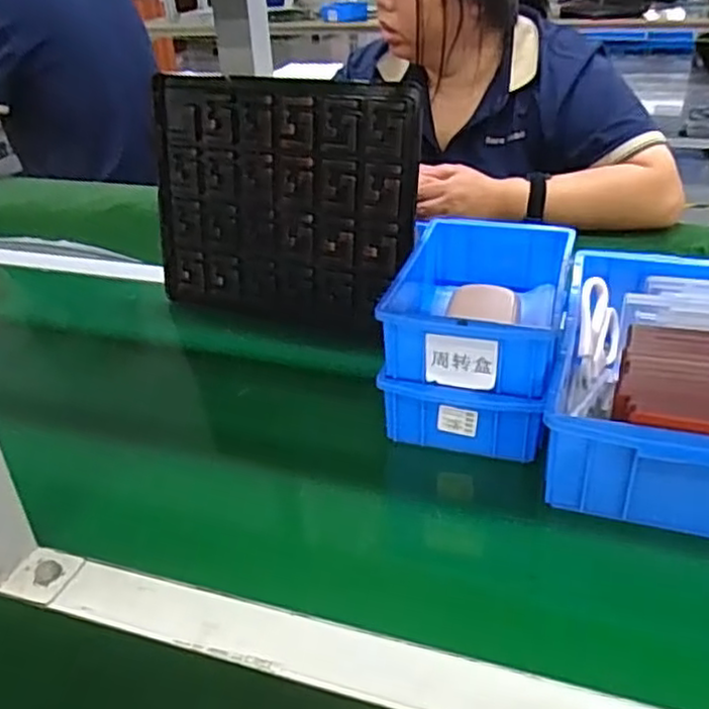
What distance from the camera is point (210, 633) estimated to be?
1.425ft

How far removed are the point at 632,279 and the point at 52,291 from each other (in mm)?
1528

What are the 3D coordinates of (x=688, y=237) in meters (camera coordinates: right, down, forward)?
(0.435, -0.152, 0.924)

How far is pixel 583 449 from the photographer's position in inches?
18.97

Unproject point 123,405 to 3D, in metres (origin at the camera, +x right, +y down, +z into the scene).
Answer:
(-0.687, 0.152, 2.108)

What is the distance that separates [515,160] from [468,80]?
12.8 cm

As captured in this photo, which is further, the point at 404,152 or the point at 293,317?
the point at 293,317

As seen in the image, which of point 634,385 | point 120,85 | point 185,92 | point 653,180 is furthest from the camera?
point 120,85

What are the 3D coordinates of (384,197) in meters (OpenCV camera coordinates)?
(0.029, -0.152, 0.687)

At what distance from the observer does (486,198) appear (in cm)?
93.1

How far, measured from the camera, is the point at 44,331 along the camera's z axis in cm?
187.9

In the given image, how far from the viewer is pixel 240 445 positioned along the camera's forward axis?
3.108 feet

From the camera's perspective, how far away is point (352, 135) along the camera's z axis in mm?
680

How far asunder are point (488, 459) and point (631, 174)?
51.5 centimetres

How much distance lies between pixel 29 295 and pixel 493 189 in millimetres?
1317

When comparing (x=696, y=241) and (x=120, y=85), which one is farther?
(x=120, y=85)

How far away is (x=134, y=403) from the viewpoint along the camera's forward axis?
2.08 meters

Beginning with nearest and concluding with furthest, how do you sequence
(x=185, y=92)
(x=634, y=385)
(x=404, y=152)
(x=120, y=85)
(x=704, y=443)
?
(x=704, y=443) → (x=634, y=385) → (x=404, y=152) → (x=185, y=92) → (x=120, y=85)

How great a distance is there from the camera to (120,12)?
1352 millimetres

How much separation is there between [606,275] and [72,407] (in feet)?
5.82

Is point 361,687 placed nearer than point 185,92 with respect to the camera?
Yes

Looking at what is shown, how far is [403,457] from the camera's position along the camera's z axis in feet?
1.96

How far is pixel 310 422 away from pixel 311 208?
1.052ft
